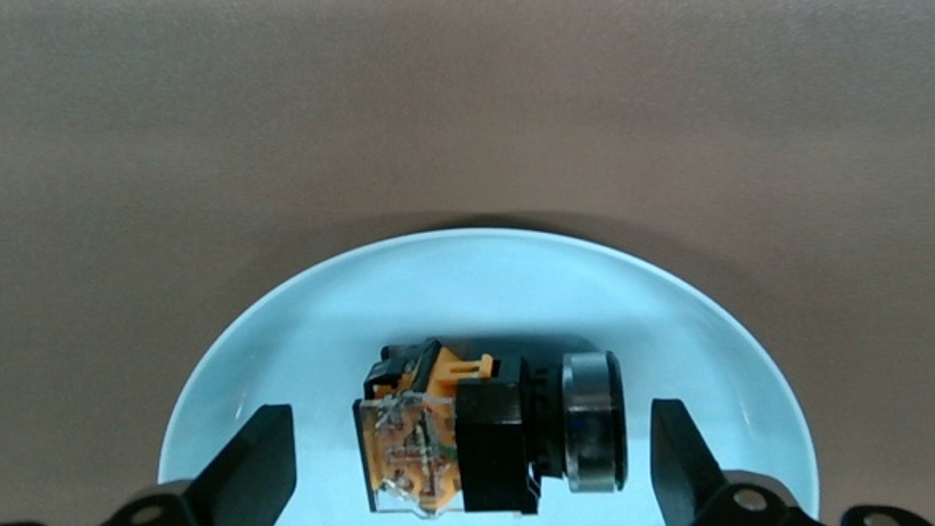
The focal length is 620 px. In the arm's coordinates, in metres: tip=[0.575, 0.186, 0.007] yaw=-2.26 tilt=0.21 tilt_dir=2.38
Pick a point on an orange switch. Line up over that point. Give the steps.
Orange switch: at (480, 432)
Spot straight below the gripper: (476, 415)
Offset right in the image: about 0.003 m
Offset up in the image: about 0.006 m, after correcting for the viewing angle (in raw pixels, the point is below the landing spot)
Image right, in the arm's axes = (cos(yaw), sin(yaw)) = (cos(-2.26), sin(-2.26)) = (-0.636, -0.772)
Image up, in the arm's axes = (-sin(yaw), cos(yaw)) = (0.772, -0.636)
Move = offset right * image right + offset up * image up = 0.003 * (-0.636, -0.772) + 0.006 * (0.772, -0.636) = (0.003, -0.006) m
New position = tip + move = (0.575, 0.186) + (0.003, -0.006) = (0.578, 0.180) m
Length of the move = sqrt(0.003^2 + (-0.006)^2) = 0.007 m
Lined up to begin with (within 0.02 m)? 0.007 < 0.02, so yes
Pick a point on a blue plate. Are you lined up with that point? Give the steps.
Blue plate: at (320, 321)
Spot straight below the gripper: (476, 415)
Offset right in the image: about -0.044 m
Offset up in the image: about 0.021 m
Image right, in the arm's axes = (cos(yaw), sin(yaw)) = (cos(-2.26), sin(-2.26)) = (-0.636, -0.772)
Image up, in the arm's axes = (-sin(yaw), cos(yaw)) = (0.772, -0.636)
Move = offset right * image right + offset up * image up = -0.044 * (-0.636, -0.772) + 0.021 * (0.772, -0.636) = (0.044, 0.021) m
New position = tip + move = (0.575, 0.186) + (0.044, 0.021) = (0.619, 0.207) m
Length of the move = sqrt(0.044^2 + 0.021^2) = 0.049 m
Lined up (within 0.02 m)? 0.049 >= 0.02, so no
